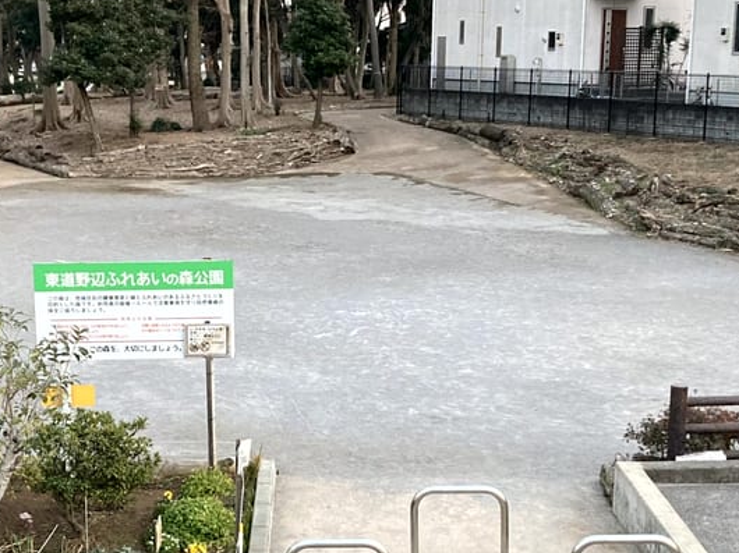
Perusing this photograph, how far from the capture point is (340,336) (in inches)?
754

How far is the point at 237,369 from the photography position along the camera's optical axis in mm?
17036

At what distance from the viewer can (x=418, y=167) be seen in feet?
132

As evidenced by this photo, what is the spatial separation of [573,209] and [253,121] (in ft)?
60.9

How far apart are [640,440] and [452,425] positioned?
2.31 meters

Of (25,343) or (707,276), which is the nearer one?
(25,343)

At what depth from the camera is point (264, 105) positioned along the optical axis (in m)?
52.9

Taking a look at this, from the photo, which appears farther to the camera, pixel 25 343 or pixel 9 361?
pixel 25 343

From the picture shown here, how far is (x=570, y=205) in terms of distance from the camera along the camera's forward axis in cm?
3335

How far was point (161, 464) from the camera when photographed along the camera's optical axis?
12442mm

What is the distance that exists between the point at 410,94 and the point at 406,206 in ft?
55.7

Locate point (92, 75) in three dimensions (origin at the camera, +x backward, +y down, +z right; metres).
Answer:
(-40.97, -6.07, -8.39)

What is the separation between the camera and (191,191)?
3702 cm

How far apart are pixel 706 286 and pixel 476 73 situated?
27.4m

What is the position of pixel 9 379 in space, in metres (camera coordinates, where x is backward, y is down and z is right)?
(-8.70, 0.67, -2.36)

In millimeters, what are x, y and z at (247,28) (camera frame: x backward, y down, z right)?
(-47294, -8540, -4254)

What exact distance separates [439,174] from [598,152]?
177 inches

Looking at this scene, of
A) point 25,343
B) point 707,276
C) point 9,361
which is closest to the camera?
point 9,361

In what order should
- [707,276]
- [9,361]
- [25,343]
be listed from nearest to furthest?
[9,361] < [25,343] < [707,276]

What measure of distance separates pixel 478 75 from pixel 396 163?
9.40 m

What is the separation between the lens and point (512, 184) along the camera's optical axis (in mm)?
36485

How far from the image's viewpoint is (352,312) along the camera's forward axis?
20869 mm
